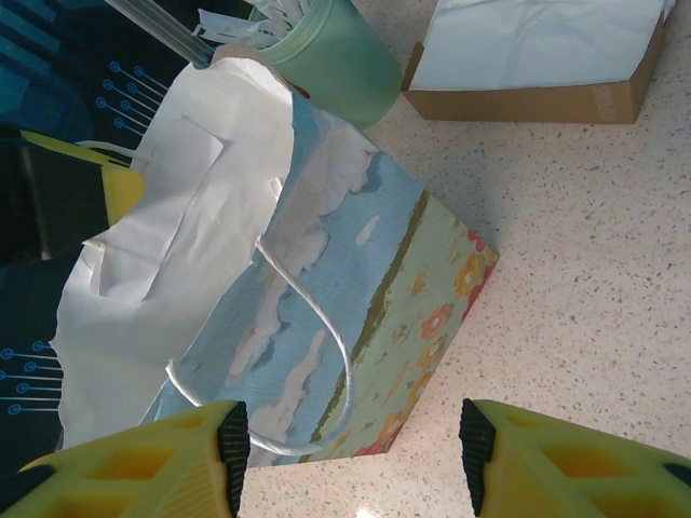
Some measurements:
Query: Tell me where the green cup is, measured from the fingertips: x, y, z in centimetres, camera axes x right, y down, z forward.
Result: (-1.7, -24.9, 33.8)
